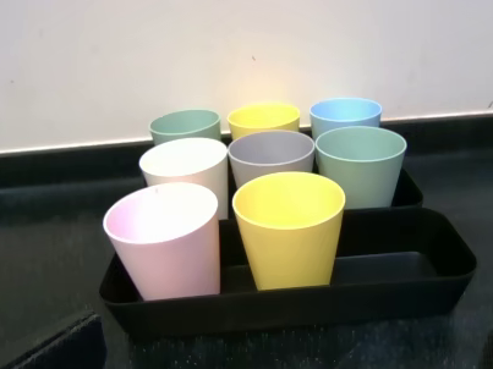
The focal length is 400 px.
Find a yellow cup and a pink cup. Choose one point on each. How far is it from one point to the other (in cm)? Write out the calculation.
Yellow cup: pixel (289, 203), depth ~ 31.2 cm
Pink cup: pixel (162, 219), depth ~ 30.0 cm
Offset across the image ~ 9.7 cm
Depth offset = 31.2 - 30.0 = 1.2 cm
Distance = sqrt(offset across the image**2 + depth offset**2) = sqrt(9.7**2 + 1.2**2) = 9.8 cm
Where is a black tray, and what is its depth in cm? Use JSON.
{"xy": [406, 260], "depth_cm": 34.3}
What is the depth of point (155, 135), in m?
0.400
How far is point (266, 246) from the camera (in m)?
0.259
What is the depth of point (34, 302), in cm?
33.0
